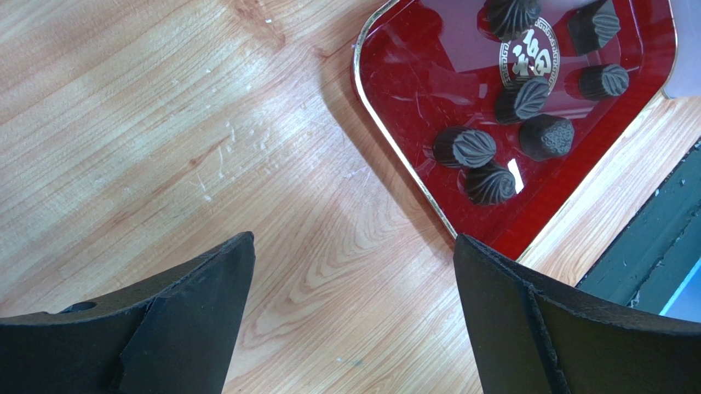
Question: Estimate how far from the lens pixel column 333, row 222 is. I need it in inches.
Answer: 7.3 inches.

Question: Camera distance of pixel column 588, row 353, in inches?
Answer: 2.5 inches.

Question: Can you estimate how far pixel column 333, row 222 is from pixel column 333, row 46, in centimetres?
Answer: 8.7 centimetres.

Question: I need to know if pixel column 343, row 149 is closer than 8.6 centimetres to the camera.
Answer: Nope.

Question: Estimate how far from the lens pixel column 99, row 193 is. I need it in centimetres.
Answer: 13.9 centimetres.

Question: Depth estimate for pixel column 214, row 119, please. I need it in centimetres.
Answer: 15.3 centimetres.

